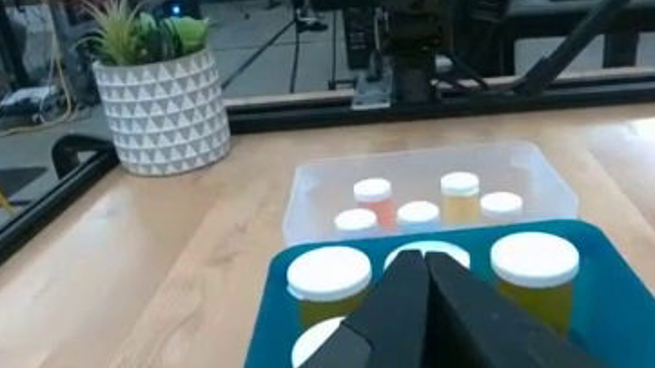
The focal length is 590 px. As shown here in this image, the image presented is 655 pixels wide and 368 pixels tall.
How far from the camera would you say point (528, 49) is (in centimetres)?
108.6

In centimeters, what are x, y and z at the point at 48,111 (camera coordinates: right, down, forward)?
(-196.8, -51.6, 430.2)

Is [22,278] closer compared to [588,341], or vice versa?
[588,341]

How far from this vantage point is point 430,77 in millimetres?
733

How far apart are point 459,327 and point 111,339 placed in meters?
0.369

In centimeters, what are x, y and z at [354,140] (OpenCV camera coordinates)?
(3.4, -5.2, 69.9)

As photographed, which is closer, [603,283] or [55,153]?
[603,283]

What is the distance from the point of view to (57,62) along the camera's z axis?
4435mm

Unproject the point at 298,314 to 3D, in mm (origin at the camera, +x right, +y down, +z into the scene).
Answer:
(-14, 66, 300)

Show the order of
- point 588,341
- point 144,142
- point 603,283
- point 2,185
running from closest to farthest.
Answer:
point 603,283, point 588,341, point 144,142, point 2,185

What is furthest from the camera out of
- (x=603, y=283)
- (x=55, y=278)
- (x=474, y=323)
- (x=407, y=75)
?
(x=407, y=75)

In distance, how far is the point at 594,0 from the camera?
1.014 metres

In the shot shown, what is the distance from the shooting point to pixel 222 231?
52.5 cm

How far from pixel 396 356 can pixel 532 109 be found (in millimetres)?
705

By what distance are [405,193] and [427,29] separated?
0.310 meters

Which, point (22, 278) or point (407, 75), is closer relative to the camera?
point (22, 278)

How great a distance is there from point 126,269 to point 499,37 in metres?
0.858

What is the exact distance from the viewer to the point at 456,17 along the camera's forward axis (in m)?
0.563

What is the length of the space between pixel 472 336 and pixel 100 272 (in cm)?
46.1

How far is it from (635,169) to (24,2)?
4644 millimetres

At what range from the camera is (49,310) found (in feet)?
1.453

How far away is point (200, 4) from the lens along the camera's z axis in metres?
5.477

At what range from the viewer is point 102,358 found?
1.252 feet
